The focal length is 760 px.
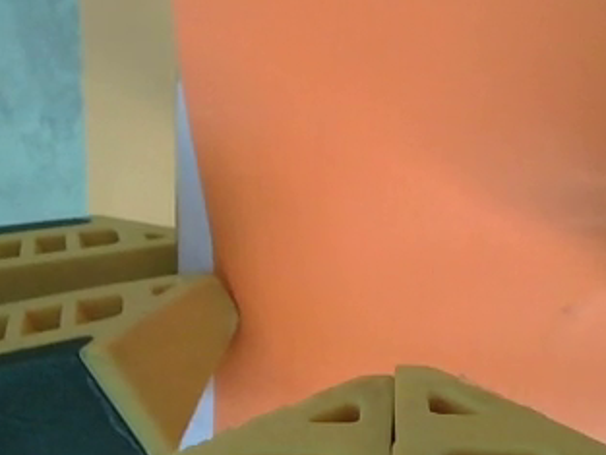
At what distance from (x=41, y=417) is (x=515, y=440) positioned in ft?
0.379

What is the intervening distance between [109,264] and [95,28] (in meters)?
0.208

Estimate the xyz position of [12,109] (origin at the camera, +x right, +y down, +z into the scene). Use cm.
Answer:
(-17.9, -7.4, 49.0)

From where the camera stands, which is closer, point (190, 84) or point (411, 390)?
point (411, 390)

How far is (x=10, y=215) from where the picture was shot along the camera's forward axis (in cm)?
53.0

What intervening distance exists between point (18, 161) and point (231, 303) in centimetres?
35.3

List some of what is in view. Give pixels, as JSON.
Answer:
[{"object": "raised paper", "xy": [554, 20]}]

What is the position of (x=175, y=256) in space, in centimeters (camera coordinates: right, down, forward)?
(-3.3, 0.7, 21.0)

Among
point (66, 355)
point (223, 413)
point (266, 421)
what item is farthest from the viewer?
point (223, 413)

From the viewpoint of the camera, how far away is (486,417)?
0.261 feet

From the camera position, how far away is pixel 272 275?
17.9cm

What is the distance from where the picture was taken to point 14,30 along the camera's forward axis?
46.3 centimetres

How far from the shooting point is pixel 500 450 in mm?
73

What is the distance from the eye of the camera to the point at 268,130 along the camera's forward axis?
16.5 centimetres

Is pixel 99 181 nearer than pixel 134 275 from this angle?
No

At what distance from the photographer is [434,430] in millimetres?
77

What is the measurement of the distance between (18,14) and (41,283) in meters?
0.304

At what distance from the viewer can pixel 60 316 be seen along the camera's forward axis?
0.179 meters
